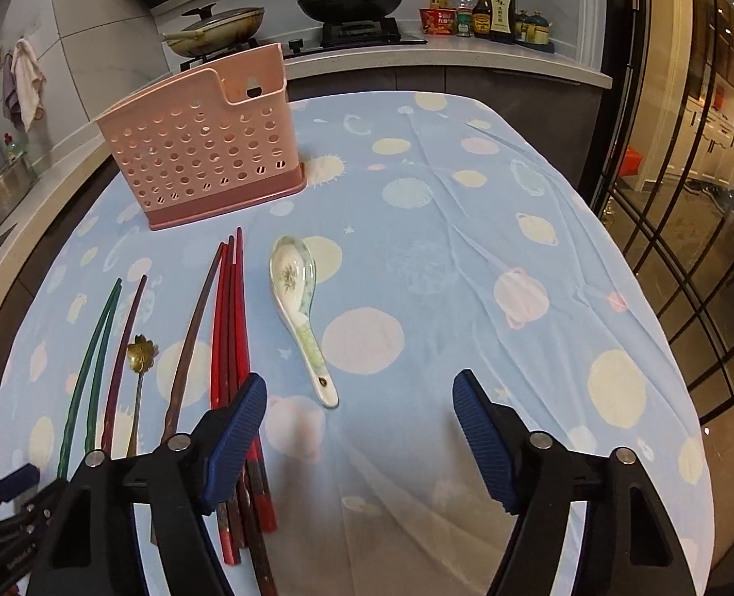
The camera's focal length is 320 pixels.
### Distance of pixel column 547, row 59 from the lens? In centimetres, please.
about 56.9 centimetres

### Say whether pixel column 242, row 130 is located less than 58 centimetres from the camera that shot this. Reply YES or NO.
YES

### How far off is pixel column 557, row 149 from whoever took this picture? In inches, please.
about 30.2 inches

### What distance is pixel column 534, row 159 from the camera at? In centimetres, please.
about 31.6 centimetres

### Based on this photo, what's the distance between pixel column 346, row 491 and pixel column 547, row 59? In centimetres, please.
about 98.2 centimetres

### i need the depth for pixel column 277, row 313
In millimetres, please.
about 208 millimetres

